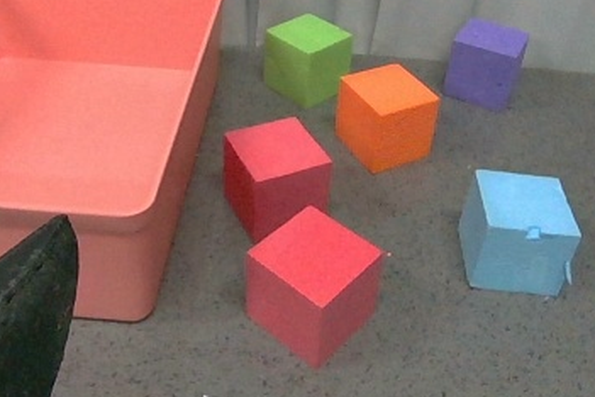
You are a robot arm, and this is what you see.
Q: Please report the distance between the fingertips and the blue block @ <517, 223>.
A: 14.2 inches
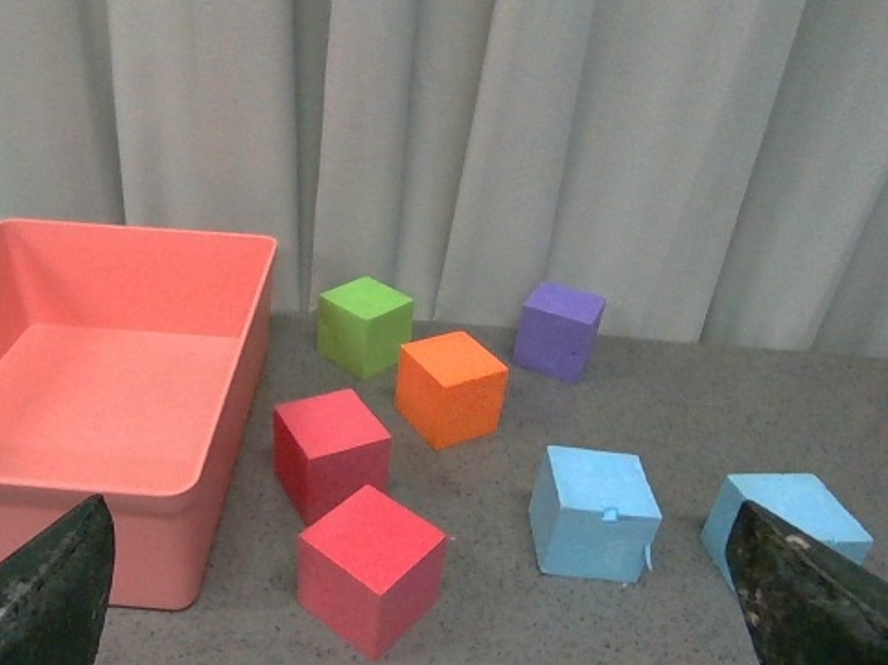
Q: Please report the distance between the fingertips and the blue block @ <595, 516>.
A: 14.2 inches
